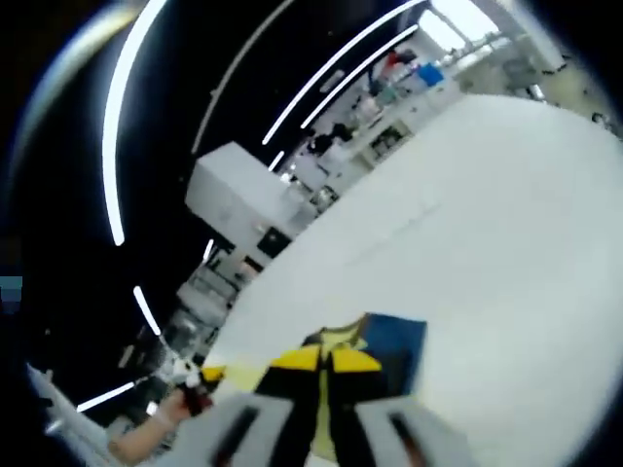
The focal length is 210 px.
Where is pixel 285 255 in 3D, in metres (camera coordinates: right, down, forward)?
(-0.223, 0.023, 1.286)

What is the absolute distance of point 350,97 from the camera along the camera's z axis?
5.105 meters

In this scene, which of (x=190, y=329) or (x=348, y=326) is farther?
(x=190, y=329)

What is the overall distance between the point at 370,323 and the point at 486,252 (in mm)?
204

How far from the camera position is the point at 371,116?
4793 millimetres

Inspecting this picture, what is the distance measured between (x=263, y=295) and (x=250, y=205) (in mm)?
1985

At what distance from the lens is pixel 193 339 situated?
469.0cm

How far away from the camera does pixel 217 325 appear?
209.22 inches

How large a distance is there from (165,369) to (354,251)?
560mm

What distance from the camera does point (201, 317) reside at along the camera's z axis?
16.976 feet

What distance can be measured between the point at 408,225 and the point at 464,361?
1.027 feet

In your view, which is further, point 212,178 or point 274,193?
point 274,193

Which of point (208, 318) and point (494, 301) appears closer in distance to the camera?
point (494, 301)

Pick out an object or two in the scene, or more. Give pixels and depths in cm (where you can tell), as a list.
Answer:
- garment [393, 342]: 23.8 cm
- white table [507, 223]

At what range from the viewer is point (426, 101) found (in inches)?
57.67

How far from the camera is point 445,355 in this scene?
176 mm

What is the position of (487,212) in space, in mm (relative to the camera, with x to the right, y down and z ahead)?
(260, -61, 237)

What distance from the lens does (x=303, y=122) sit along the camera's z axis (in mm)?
5675
